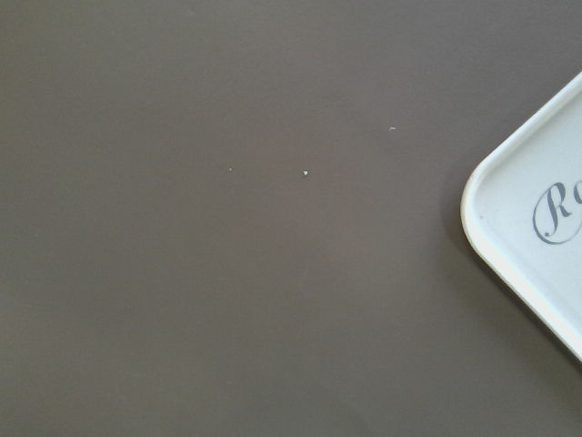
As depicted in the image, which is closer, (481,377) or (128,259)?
(481,377)

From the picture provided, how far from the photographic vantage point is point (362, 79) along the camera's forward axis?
0.225m

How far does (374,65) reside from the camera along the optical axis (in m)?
0.224

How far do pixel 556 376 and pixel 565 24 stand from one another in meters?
0.184

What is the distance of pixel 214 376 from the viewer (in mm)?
252

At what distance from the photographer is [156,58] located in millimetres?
238

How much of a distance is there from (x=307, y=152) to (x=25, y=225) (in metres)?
0.180

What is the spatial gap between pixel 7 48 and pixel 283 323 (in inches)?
9.08

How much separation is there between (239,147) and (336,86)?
0.208 feet

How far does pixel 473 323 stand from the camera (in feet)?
0.754

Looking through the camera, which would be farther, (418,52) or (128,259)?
(128,259)

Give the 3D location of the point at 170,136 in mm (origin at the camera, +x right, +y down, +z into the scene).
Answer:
(-70, -47, 242)

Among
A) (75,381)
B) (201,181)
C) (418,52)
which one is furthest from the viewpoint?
(75,381)

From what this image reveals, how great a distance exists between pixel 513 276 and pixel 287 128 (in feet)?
0.464

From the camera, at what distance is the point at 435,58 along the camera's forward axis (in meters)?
0.219

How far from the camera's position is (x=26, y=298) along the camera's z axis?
0.263 meters

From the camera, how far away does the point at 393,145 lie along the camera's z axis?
0.226 metres

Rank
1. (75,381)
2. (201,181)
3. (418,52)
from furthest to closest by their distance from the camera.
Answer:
1. (75,381)
2. (201,181)
3. (418,52)

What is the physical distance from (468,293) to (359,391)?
0.271 feet

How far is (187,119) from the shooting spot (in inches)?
9.42

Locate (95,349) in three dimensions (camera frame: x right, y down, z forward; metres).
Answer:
(-0.122, 0.082, 0.260)

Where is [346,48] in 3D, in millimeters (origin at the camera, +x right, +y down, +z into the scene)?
(29, -90, 225)
